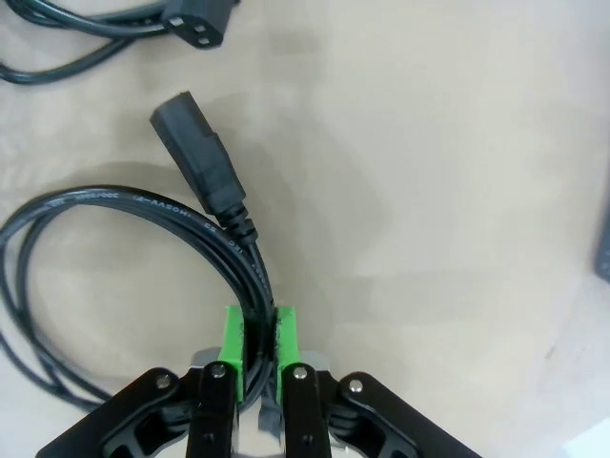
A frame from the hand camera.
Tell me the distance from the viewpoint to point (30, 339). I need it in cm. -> about 15.7 cm
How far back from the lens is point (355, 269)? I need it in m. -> about 0.169 m
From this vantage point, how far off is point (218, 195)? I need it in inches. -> about 4.7 in
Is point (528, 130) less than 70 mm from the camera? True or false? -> false
